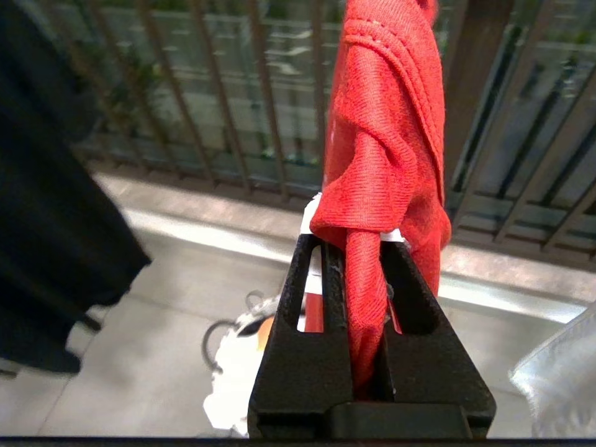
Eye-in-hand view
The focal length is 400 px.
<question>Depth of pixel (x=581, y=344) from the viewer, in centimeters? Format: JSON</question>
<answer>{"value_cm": 63.1}</answer>
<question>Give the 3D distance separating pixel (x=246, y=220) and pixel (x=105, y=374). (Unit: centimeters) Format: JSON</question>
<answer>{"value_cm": 73.1}</answer>
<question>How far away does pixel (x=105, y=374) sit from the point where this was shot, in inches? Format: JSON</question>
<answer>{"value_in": 55.0}</answer>
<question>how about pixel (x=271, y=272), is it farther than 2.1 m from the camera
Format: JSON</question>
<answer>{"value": false}</answer>
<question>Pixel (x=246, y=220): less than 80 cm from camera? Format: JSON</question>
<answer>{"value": false}</answer>
